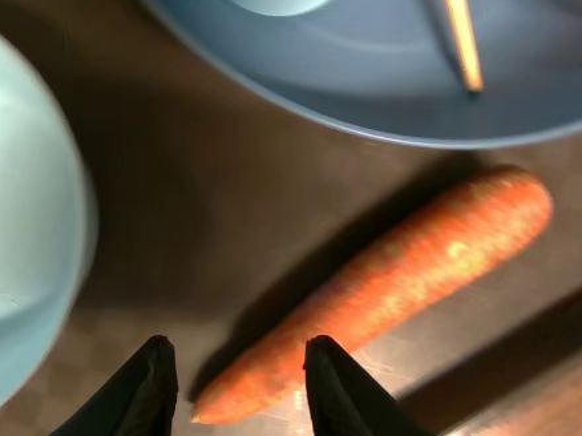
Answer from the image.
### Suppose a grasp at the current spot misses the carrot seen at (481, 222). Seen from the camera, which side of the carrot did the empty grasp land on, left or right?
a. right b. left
b

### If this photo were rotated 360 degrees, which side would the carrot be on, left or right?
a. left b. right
b

